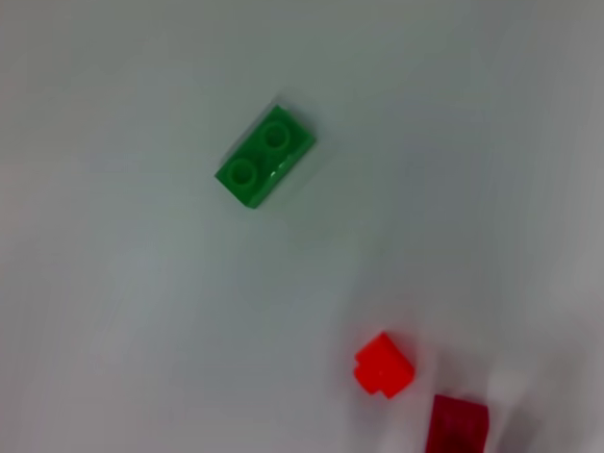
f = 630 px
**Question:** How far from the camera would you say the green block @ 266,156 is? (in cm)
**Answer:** 21 cm.

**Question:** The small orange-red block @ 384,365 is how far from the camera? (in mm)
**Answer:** 197 mm.

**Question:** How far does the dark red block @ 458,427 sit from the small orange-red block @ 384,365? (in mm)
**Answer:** 28 mm.

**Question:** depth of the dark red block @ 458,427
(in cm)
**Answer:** 19 cm.

